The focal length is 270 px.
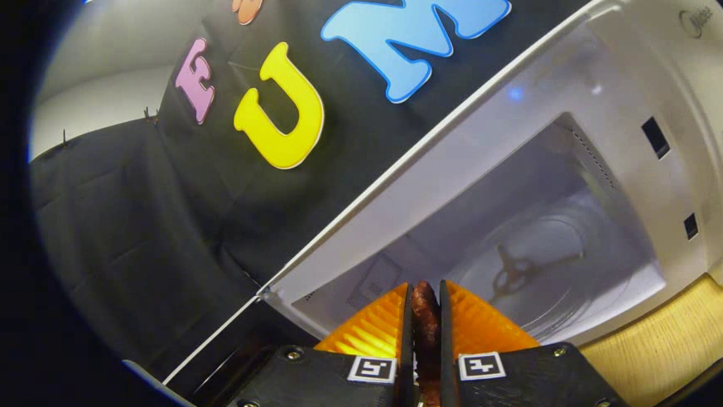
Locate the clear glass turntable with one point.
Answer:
(542, 273)

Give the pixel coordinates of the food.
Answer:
(426, 312)

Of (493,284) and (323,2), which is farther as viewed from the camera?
(323,2)

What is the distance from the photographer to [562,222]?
24.2 centimetres

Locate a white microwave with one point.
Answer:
[685,116]

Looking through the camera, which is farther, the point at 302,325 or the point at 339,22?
the point at 339,22

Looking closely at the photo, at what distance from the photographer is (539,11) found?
0.286m

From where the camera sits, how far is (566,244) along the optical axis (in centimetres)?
21.7

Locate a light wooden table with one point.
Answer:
(718, 331)

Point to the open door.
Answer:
(219, 357)

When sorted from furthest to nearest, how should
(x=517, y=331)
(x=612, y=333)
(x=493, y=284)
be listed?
(x=493, y=284)
(x=612, y=333)
(x=517, y=331)

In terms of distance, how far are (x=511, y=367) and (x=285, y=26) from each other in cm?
76.7

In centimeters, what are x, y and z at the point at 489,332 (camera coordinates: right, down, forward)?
(4.3, 5.7, 8.2)

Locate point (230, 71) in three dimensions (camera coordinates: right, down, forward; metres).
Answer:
(-0.423, -0.421, 0.658)

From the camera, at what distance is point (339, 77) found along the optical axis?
51.3 cm

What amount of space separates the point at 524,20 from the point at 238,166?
816 mm

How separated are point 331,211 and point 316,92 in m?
0.314

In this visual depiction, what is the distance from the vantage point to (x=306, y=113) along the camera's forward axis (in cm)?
57.9

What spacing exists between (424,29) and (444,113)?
0.198 meters

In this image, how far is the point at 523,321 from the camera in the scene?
0.642ft

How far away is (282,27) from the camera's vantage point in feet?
1.748

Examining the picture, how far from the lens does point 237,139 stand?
2.343 ft
